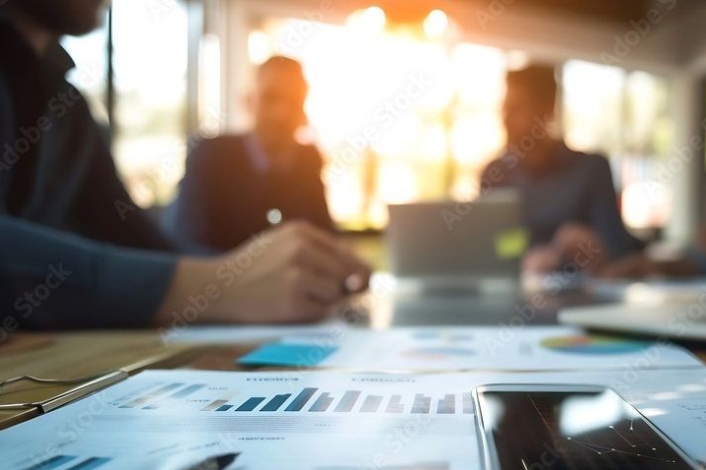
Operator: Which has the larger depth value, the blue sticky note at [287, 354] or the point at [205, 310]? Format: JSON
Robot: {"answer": "point at [205, 310]"}
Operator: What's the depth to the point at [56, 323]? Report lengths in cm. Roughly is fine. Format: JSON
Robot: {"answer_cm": 56}
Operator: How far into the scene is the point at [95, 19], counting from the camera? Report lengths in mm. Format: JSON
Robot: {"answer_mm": 601}
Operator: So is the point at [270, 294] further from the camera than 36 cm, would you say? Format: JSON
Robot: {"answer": true}
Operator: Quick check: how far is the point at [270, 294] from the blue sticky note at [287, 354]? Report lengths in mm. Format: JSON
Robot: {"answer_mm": 183}
